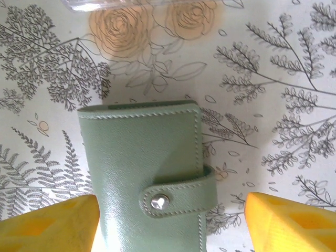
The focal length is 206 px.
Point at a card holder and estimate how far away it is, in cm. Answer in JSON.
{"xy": [147, 158], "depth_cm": 11.2}
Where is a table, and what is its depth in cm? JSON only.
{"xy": [273, 105], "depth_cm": 11.6}
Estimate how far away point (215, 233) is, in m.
0.14
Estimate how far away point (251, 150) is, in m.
0.12
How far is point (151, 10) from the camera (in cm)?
11.5
